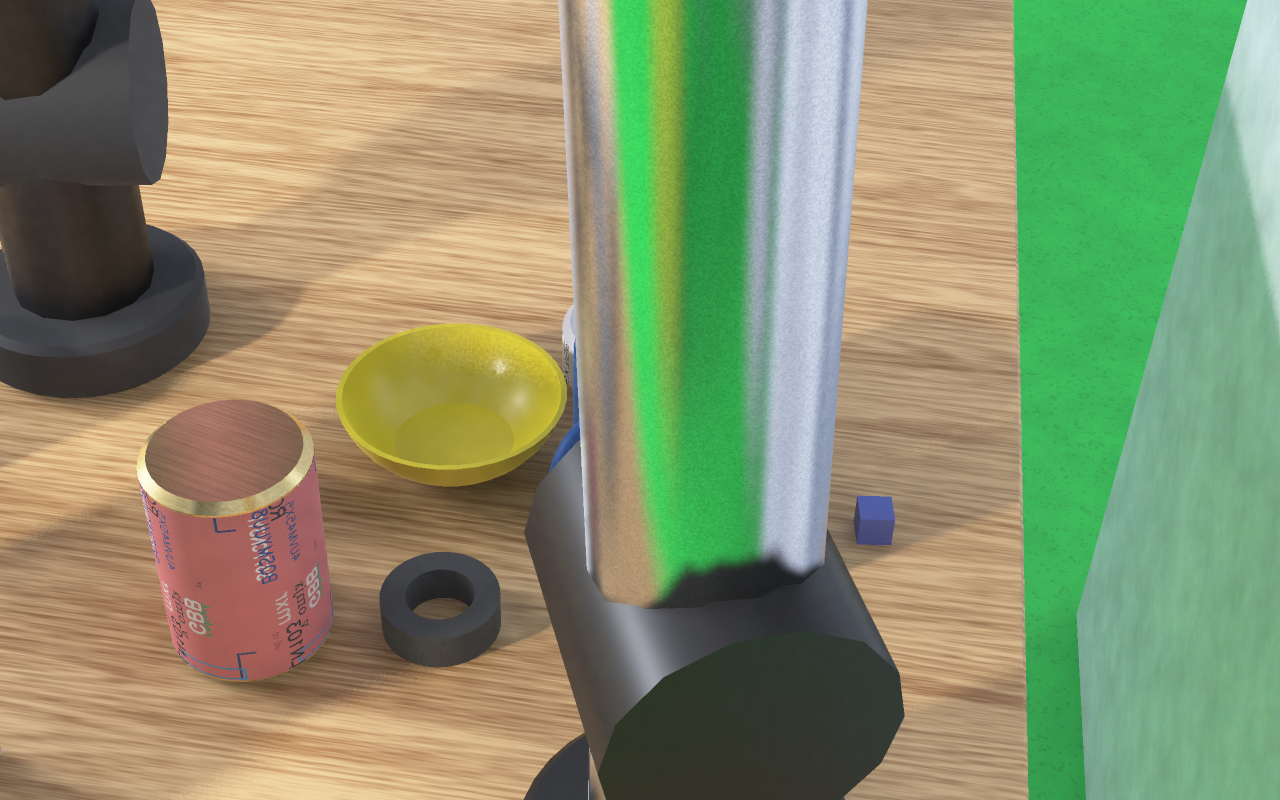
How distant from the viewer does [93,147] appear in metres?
0.841

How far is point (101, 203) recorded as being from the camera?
2.905 feet

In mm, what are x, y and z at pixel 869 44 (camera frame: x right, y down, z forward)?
(168, -260, 1260)

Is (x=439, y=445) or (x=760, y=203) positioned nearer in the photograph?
(x=760, y=203)

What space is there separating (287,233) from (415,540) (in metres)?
0.284

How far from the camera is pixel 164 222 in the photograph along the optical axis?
3.459ft

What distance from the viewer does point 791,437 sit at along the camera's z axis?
501 millimetres

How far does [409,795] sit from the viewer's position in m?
0.729

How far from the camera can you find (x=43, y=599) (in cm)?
80.9

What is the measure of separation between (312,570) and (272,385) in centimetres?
20.6

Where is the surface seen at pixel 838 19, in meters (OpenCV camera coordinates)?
(0.048, -0.093, 0.419)

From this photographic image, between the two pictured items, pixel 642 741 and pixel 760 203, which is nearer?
pixel 760 203

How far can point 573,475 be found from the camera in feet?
1.968

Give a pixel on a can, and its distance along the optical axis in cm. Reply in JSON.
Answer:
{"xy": [238, 538], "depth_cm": 71.4}

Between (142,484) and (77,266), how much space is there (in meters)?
0.227

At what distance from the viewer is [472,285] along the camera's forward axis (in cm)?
101.3

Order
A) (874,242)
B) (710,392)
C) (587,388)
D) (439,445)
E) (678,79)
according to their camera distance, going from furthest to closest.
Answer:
(874,242), (439,445), (587,388), (710,392), (678,79)

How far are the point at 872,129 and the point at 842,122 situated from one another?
73.8 centimetres
